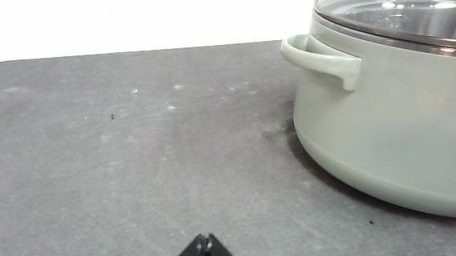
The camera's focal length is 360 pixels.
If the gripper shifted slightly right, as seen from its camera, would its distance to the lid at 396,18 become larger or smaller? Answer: Smaller
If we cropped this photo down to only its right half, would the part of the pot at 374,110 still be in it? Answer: Yes
